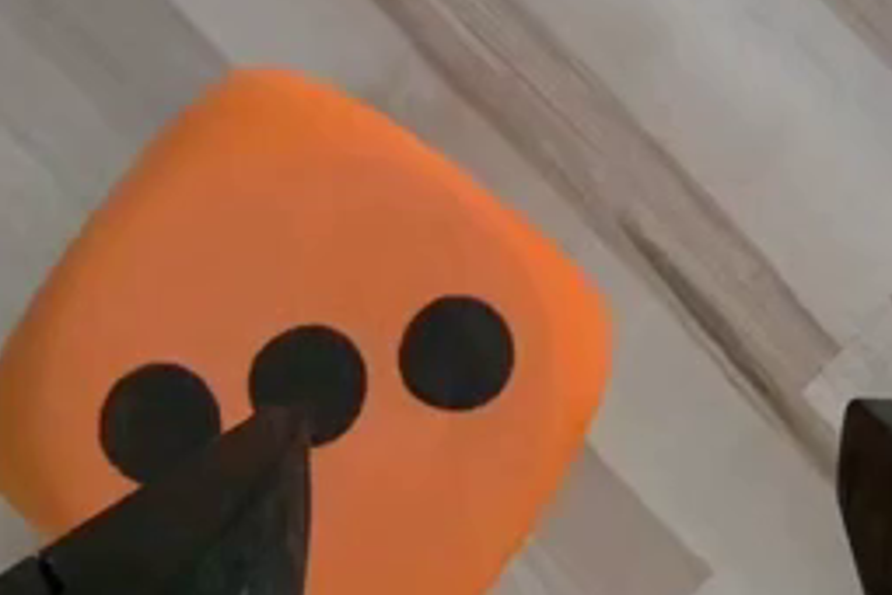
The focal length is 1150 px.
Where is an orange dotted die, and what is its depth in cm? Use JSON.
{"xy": [302, 274], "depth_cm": 16.6}
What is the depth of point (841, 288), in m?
0.268
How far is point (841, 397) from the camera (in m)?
0.266
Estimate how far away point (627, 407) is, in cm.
25.7
